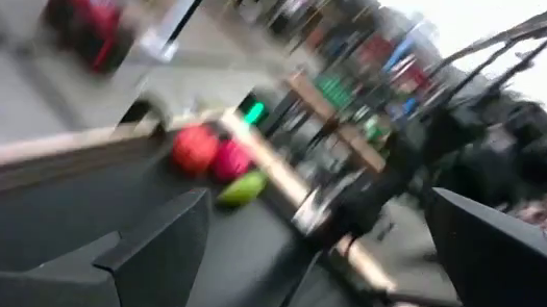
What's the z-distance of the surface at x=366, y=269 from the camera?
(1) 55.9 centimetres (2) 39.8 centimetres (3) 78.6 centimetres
3
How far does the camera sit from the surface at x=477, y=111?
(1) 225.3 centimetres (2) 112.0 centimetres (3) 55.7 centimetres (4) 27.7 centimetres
3
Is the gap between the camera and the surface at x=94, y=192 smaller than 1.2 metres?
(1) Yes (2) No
1
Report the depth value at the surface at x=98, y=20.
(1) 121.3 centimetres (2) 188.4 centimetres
2
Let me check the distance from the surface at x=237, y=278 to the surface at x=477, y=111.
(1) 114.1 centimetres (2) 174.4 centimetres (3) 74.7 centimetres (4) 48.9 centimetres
4
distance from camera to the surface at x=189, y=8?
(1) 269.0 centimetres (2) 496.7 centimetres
1
